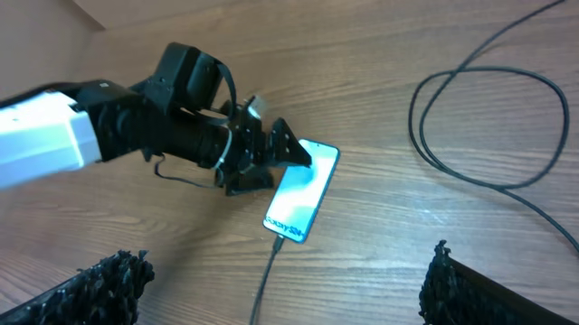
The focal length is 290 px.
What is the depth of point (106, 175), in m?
0.660
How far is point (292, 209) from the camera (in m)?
0.459
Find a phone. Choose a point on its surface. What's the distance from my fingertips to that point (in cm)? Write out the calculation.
Where the fingertips would meet: at (286, 268), depth ≈ 9.5 cm
Phone: at (290, 215), depth ≈ 45.7 cm
Forward = object depth - fingertip depth = 45.7 - 9.5 = 36.2 cm
Right of the fingertips ≈ 0.7 cm
Down from the fingertips ≈ 4.9 cm
Distance = √(forward² + right² + down²) = √(36.2² + 0.7² + 4.9²) = 36.5 cm
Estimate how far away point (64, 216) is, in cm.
66.3
